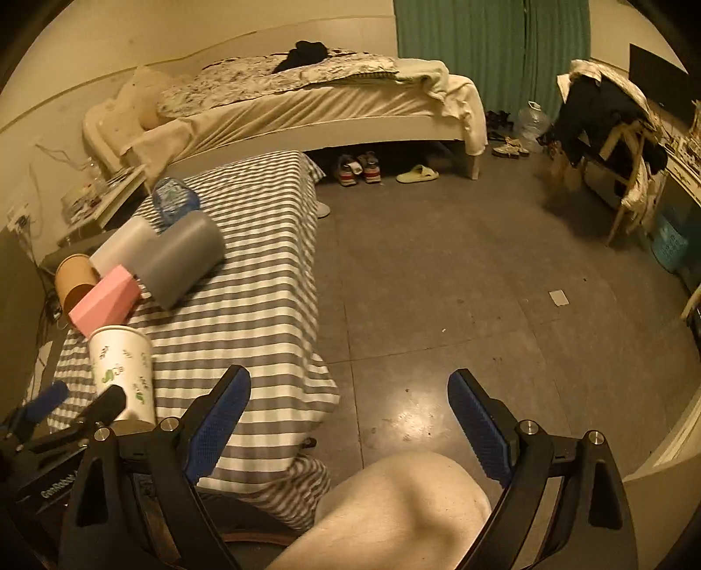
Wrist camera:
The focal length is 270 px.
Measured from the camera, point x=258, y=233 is 31.7 cm away.
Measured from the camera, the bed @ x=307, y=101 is 99.3 cm away.
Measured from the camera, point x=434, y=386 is 67.7 cm away.
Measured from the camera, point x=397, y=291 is 89.6 cm away.
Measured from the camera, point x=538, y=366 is 65.8 cm away.
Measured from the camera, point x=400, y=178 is 135.4 cm away.
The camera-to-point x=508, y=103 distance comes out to 210.9 cm.
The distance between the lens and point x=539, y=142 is 116.3 cm.
